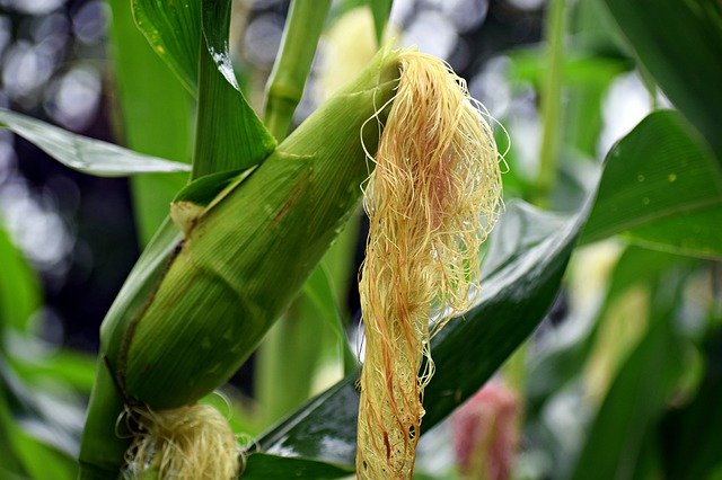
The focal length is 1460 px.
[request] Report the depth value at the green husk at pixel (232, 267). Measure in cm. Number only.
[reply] 64.6
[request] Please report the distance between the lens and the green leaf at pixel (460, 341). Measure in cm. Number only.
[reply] 70.7
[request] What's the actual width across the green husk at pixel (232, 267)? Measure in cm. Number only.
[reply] 6.4
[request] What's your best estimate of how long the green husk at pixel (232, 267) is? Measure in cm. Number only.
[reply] 23.0
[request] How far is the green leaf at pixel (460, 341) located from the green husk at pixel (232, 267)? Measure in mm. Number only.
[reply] 127
